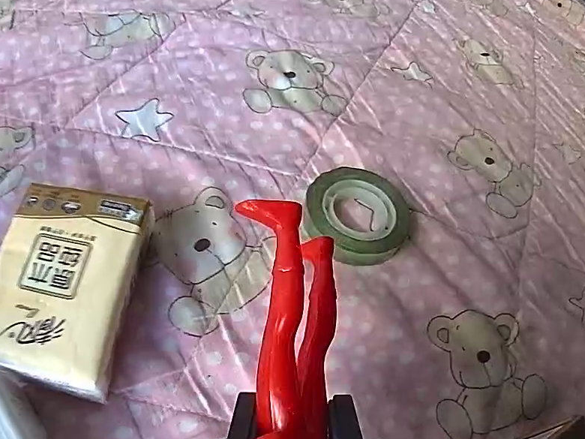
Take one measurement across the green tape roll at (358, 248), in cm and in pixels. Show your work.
Actual size ~ 4.9 cm
Opposite edges: (316, 179), (397, 251)
Size in pixels = sqrt((397 - 316)**2 + (251 - 179)**2) = 108 px
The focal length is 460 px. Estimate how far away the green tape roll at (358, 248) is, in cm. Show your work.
Distance from the camera = focal length * actual size / size in pixels = 460 * 4.9 / 108 = 20.9 cm
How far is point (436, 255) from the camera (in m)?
0.209
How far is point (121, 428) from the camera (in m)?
0.149
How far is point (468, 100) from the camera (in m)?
0.277
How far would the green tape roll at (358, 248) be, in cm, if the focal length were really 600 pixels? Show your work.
Distance from the camera = focal length * actual size / size in pixels = 600 * 4.9 / 108 = 27.2 cm
